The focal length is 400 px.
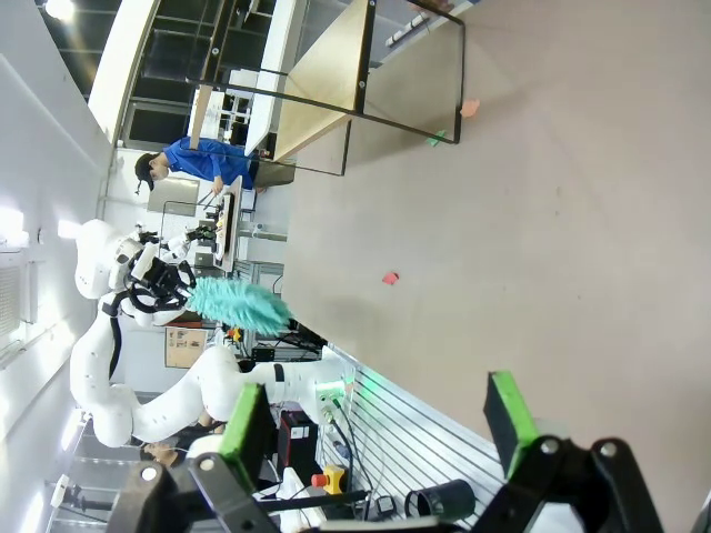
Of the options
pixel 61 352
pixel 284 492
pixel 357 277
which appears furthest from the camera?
pixel 61 352

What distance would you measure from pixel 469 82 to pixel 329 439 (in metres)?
1.03

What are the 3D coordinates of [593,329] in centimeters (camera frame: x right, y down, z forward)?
(21.8, 5.0, 31.9)

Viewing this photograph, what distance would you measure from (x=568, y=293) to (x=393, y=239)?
13.86 inches

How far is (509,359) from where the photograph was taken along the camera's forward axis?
1.354 feet

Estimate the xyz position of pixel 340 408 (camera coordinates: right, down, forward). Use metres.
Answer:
(-0.043, 0.358, 1.028)

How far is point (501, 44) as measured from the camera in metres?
0.44

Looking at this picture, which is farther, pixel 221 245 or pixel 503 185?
pixel 221 245

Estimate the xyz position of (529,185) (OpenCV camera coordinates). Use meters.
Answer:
(0.191, -0.098, 0.405)

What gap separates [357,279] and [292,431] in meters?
1.72

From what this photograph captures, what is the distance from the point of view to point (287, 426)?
219.2 centimetres

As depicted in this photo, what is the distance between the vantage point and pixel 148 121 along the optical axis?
481.3cm

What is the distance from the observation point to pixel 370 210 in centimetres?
74.9

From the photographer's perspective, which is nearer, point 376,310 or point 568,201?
point 568,201

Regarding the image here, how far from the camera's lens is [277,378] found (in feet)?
3.36

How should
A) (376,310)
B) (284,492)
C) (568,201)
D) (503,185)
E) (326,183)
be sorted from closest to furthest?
1. (568,201)
2. (503,185)
3. (376,310)
4. (326,183)
5. (284,492)

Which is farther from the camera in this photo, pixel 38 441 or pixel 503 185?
pixel 38 441

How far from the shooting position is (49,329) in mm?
3150

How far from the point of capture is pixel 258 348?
2.46 meters

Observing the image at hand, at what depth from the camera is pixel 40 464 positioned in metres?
2.56

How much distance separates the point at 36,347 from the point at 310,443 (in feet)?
9.06

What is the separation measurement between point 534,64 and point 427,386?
44.7cm

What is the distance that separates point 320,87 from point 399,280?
33.2 cm
